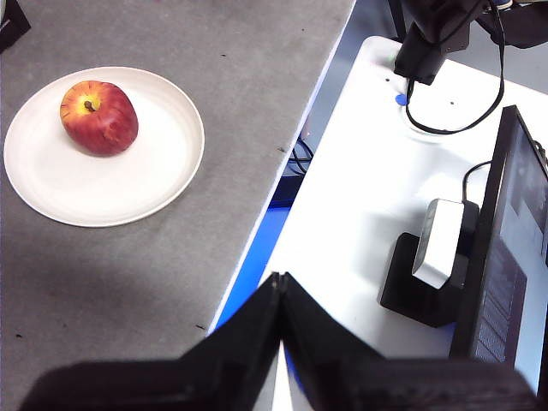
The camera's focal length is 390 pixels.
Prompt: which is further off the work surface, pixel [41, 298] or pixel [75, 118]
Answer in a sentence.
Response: Of pixel [41, 298] and pixel [75, 118], pixel [75, 118] is higher.

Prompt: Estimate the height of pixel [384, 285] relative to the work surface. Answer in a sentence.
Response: Pixel [384, 285] is 0.0 cm above the work surface.

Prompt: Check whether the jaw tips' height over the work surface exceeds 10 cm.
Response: Yes.

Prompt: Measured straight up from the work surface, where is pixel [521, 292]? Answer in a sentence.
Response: Measured up from the work surface, pixel [521, 292] is at 10.1 cm.

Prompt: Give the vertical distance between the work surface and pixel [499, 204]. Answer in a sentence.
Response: Measured up from the work surface, pixel [499, 204] is at 13.6 cm.

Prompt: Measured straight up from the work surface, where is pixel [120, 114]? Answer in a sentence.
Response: Pixel [120, 114] is 4.5 cm above the work surface.

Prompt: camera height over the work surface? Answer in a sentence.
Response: The lens's height over the work surface is 40.8 cm.

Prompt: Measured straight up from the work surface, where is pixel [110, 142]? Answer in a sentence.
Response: Measured up from the work surface, pixel [110, 142] is at 3.2 cm.

